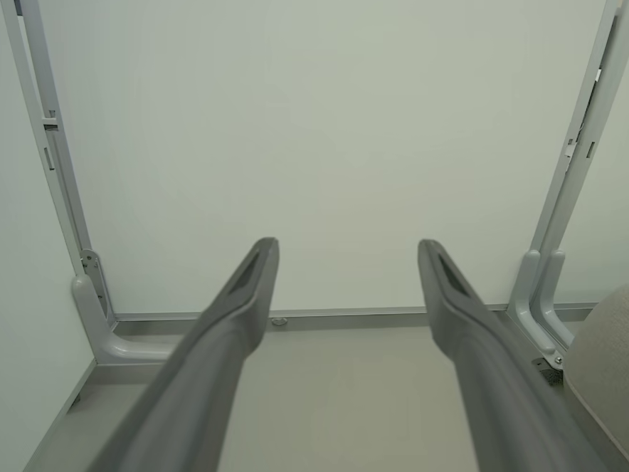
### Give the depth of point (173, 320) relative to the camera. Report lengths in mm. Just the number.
781

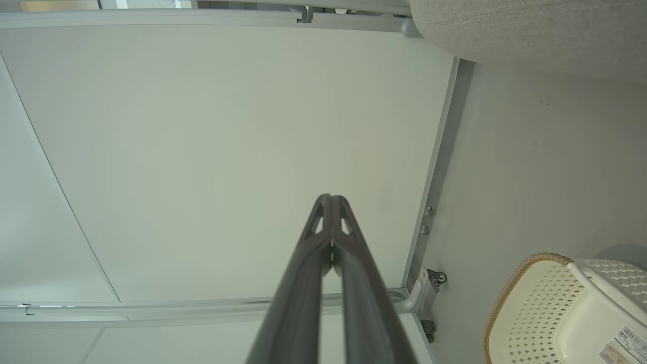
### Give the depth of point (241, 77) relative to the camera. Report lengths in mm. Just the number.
496

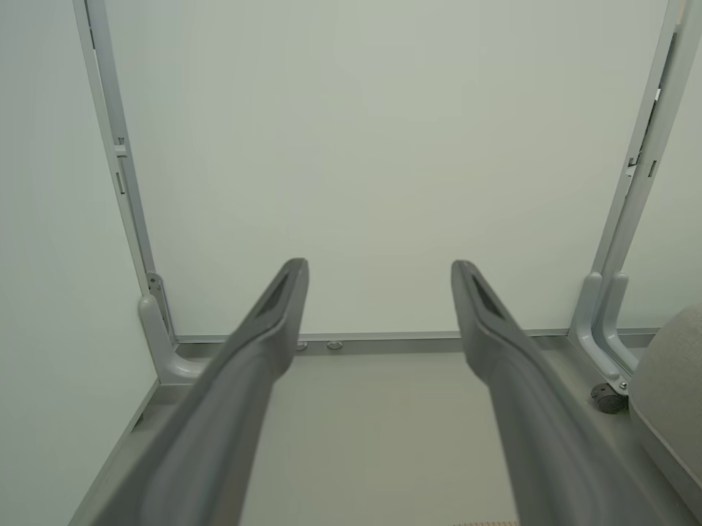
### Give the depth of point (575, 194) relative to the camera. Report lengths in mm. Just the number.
684

